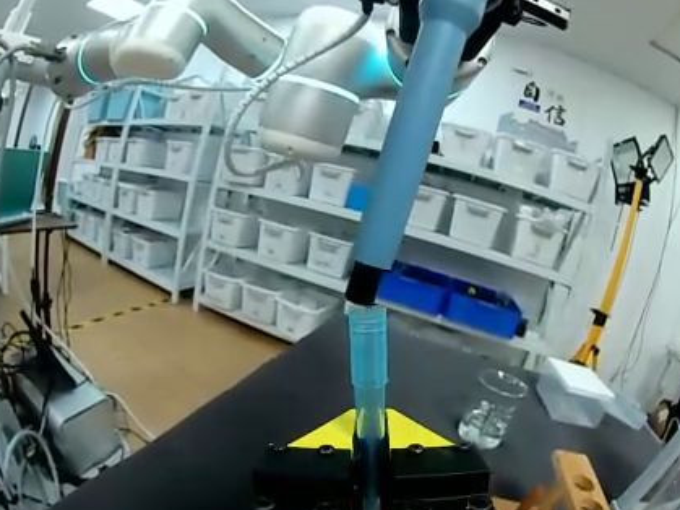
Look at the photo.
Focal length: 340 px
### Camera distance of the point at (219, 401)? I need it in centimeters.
33.6

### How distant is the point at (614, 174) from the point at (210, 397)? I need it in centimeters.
266.0

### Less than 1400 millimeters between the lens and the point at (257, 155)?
no

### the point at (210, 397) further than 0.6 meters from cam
yes

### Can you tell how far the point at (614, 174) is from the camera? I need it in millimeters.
1622

